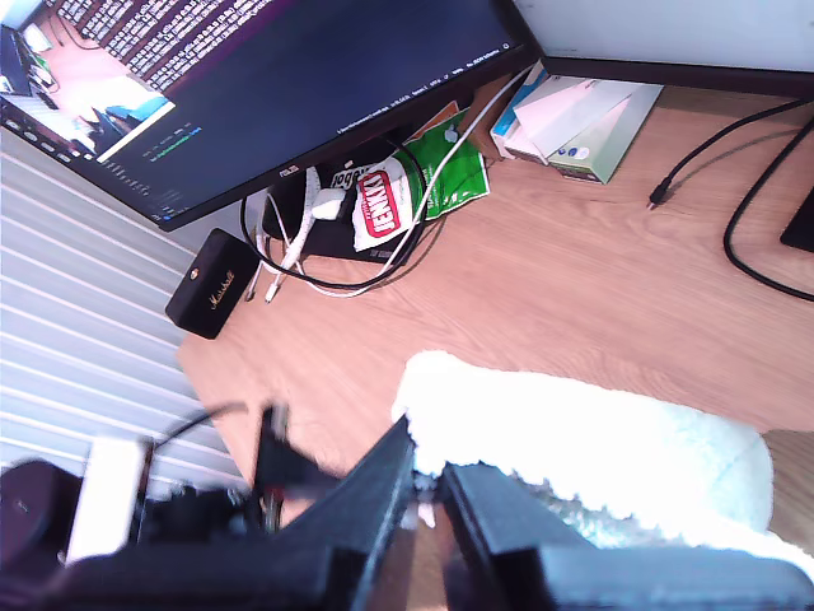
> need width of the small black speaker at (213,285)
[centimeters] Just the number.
8.9
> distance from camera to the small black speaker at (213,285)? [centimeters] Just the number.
87.3
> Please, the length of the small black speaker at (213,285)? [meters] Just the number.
0.158
